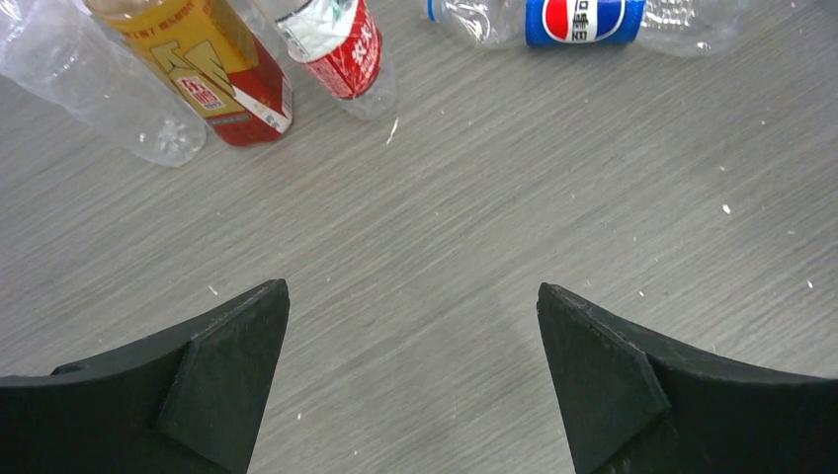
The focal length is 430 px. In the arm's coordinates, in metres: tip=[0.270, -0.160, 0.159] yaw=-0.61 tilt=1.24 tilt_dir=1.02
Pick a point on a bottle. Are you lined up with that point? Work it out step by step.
Bottle: pixel (62, 59)
Going straight down, the gripper lands at: (453, 342)
Gap right in the image ~ -0.217 m
Gap up in the image ~ 0.157 m
Image right, in the arm's axes = (cos(yaw), sin(yaw)) = (cos(-0.61), sin(-0.61)) = (0.820, -0.573)
Image up, in the arm's axes = (-sin(yaw), cos(yaw)) = (0.573, 0.820)
Move = gap right * image right + gap up * image up = -0.217 * (0.820, -0.573) + 0.157 * (0.573, 0.820) = (-0.088, 0.253) m
Target = tip + move = (0.270, -0.160) + (-0.088, 0.253) = (0.182, 0.093) m
Length of the move = sqrt((-0.088)**2 + 0.253**2) = 0.268 m
Lined up (within 0.02 m)? 0.268 >= 0.02, so no
